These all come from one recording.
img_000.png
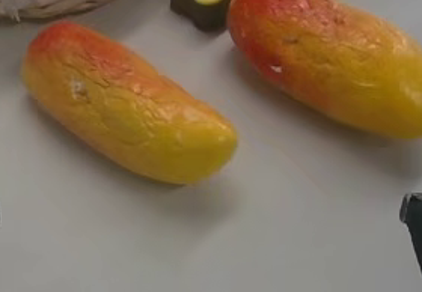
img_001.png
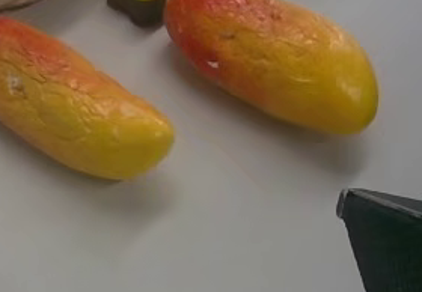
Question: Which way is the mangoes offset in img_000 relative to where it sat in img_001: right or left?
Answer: right

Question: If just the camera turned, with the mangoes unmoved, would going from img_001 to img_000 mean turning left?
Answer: yes

